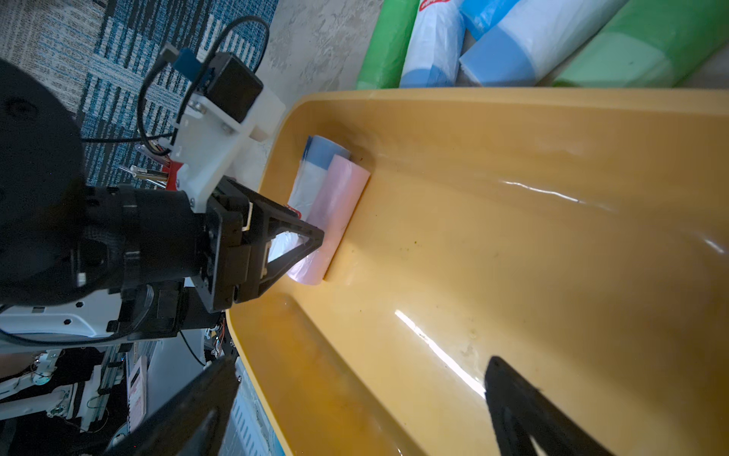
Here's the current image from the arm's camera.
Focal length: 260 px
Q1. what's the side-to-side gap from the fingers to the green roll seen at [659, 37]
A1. 138 mm to the right

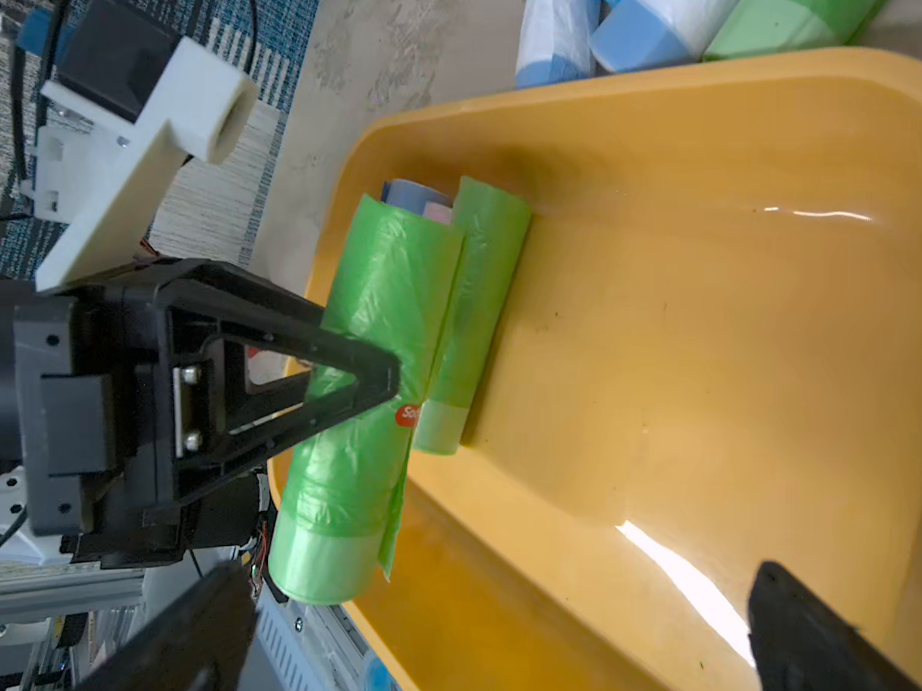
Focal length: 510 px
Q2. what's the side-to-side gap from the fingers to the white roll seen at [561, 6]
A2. 33 mm to the right

